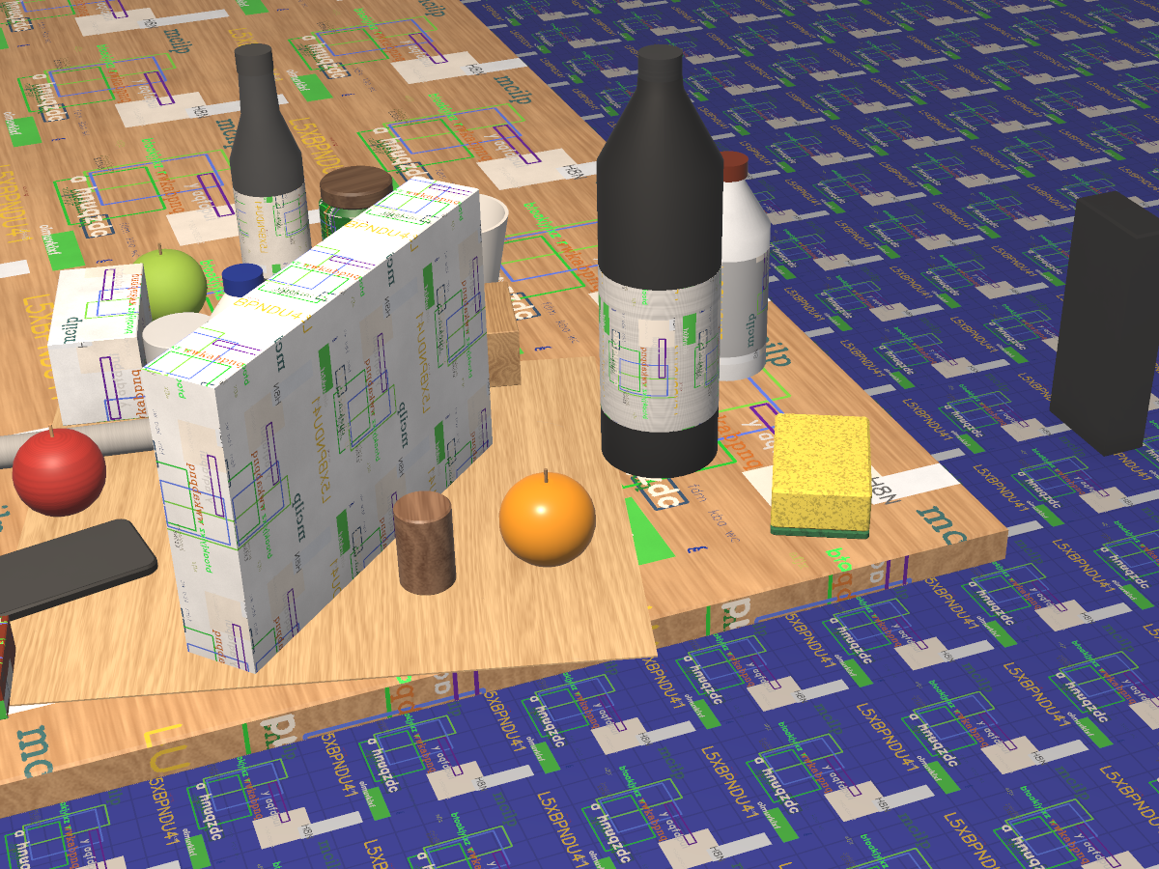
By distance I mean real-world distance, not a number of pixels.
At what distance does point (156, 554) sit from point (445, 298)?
0.884ft

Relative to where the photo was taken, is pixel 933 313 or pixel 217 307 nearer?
pixel 217 307

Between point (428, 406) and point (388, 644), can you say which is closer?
point (388, 644)

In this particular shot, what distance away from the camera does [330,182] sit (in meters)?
1.55

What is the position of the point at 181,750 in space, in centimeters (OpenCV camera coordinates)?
(-24.4, 19.4, 113.4)

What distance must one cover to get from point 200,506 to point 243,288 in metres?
0.28

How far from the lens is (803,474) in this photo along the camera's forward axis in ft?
4.25

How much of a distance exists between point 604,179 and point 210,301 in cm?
49.8

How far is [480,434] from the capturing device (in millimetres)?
1384

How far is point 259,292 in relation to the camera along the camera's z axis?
45.95 inches

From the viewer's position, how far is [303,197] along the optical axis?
1.55m

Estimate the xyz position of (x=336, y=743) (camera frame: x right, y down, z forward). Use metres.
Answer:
(-0.324, 0.413, 2.472)

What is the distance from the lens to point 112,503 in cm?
134.9

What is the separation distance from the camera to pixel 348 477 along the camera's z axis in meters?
1.22

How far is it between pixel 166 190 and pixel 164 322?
1.316 ft

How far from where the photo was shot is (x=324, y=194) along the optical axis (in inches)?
60.61

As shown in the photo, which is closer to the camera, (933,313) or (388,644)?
(388,644)
